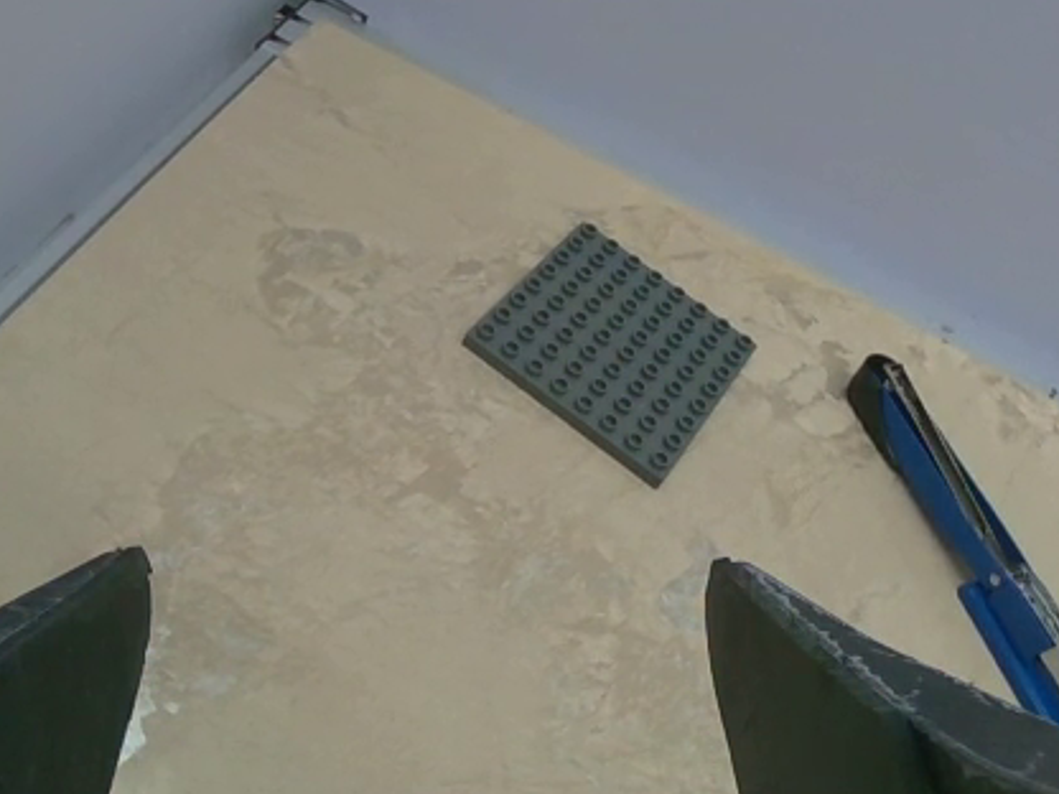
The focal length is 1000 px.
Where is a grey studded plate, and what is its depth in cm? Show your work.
Position in the image: (612, 347)
Edges: (522, 279), (710, 419)
Apparent size = sqrt((710 - 522)^2 + (419 - 279)^2) = 234 px
True size: about 12.9 cm
Depth = focal length * true size / apparent size = 1000 * 12.9 / 234 = 55.1 cm
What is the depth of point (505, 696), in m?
0.425
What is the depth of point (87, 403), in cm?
44.5
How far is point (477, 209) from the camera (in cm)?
58.9
